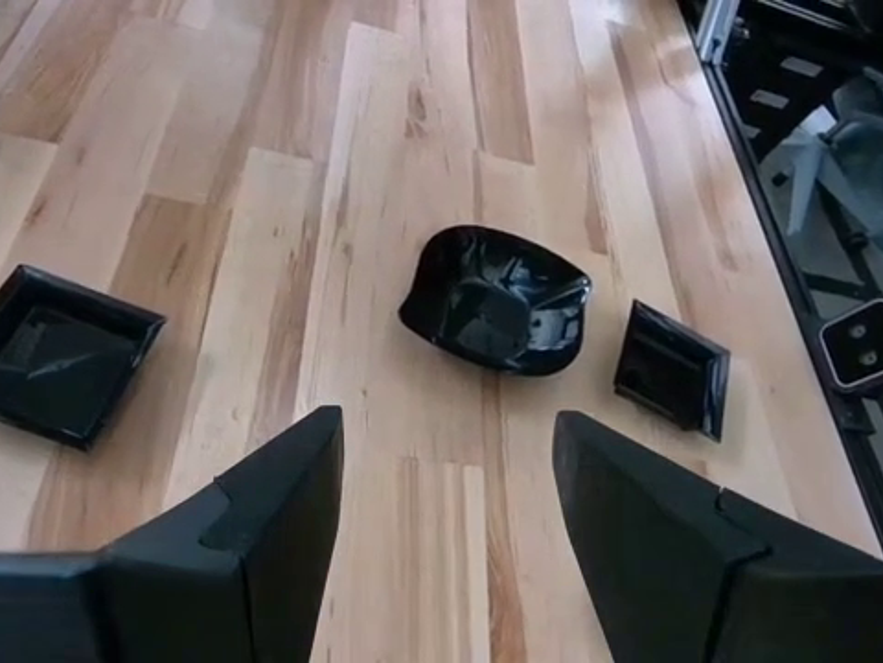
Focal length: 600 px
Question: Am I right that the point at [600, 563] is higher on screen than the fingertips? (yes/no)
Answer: No

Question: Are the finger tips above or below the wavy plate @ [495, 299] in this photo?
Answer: Below

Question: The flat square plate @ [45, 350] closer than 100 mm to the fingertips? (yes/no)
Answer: No

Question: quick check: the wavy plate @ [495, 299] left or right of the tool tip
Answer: Right

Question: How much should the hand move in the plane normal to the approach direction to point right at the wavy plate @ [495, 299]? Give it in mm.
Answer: Right by 32 mm, down by 26 mm

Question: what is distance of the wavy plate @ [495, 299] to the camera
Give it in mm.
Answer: 287 mm

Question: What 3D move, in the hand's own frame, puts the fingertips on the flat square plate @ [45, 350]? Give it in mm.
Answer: Left by 154 mm, down by 30 mm, forward by 122 mm

